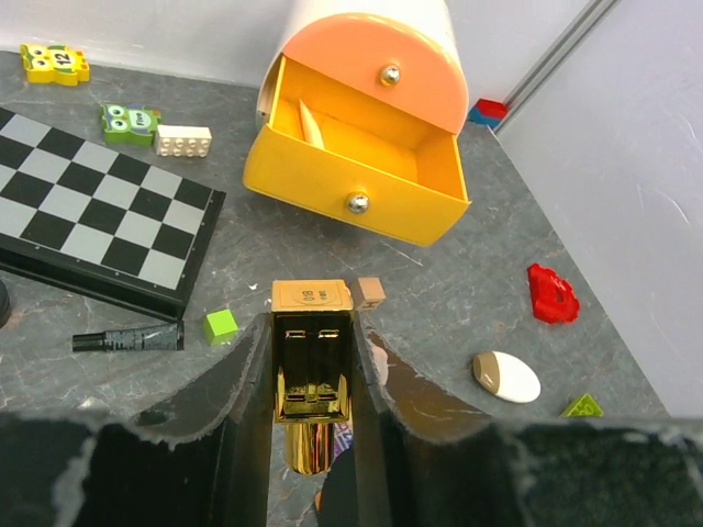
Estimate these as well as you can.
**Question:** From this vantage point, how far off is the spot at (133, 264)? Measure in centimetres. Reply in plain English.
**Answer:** The z-distance from the camera to the spot at (133, 264) is 43.5 cm.

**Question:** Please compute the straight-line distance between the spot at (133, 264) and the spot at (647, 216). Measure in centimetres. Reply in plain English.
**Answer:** The direct distance between the spot at (133, 264) and the spot at (647, 216) works out to 77.1 cm.

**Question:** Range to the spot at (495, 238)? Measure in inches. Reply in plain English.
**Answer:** The distance from the camera to the spot at (495, 238) is 31.0 in.

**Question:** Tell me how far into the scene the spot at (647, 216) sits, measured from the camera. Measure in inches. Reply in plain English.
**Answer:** The distance between the lens and the spot at (647, 216) is 31.1 in.

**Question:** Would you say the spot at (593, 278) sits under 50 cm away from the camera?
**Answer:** no

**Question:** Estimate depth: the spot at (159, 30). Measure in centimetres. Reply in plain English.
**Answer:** Relative to the camera, the spot at (159, 30) sits at a depth of 62.7 cm.

